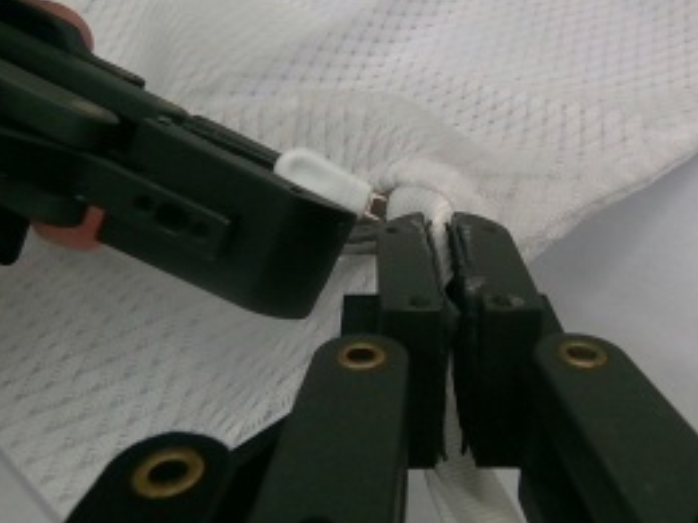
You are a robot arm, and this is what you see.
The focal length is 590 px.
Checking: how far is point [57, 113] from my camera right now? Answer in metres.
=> 0.107 m
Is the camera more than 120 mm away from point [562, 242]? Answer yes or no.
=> yes
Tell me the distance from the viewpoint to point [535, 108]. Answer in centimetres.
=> 20.6 cm
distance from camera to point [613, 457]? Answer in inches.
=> 2.1 in
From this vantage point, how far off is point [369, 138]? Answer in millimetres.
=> 198 mm
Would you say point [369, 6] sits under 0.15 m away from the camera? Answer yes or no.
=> no
